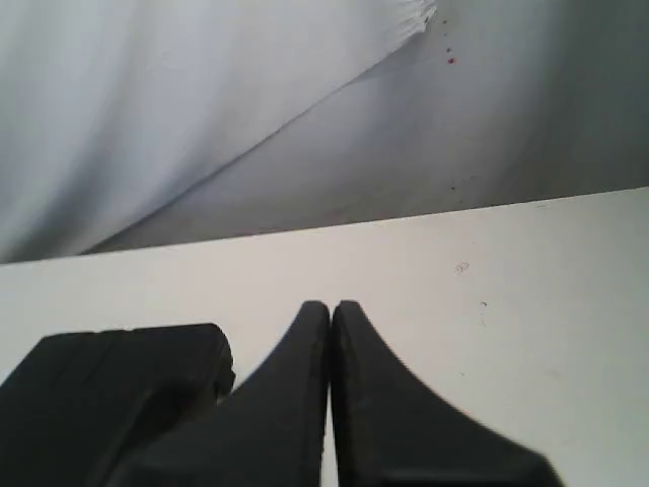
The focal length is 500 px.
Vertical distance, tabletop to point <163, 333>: 0.06 m
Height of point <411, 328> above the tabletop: 0.00 m
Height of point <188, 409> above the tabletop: 0.04 m
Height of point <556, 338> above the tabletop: 0.00 m
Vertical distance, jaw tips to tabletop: 0.29 m
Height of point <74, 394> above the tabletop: 0.06 m
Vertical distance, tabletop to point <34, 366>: 0.06 m
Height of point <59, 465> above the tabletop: 0.06 m
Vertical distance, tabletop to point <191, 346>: 0.06 m
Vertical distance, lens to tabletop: 0.38 m
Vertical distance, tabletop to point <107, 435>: 0.06 m
